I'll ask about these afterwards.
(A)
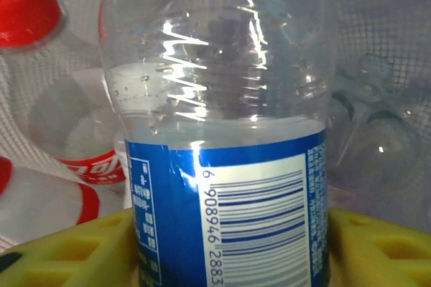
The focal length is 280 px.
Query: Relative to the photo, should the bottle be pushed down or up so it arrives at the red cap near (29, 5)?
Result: Up
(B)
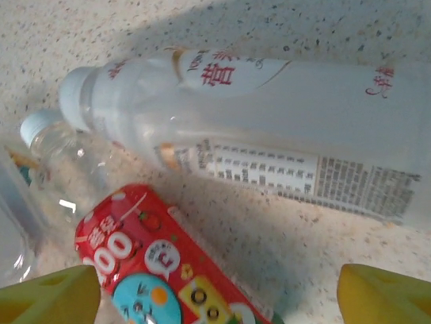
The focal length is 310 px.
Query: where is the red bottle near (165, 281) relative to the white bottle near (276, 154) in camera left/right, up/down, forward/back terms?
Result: Left: 4.9 cm, then down: 6.1 cm, then forward: 2.5 cm
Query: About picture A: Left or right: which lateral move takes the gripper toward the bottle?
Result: Left
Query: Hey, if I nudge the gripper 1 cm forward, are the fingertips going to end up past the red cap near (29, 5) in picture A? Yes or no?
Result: No
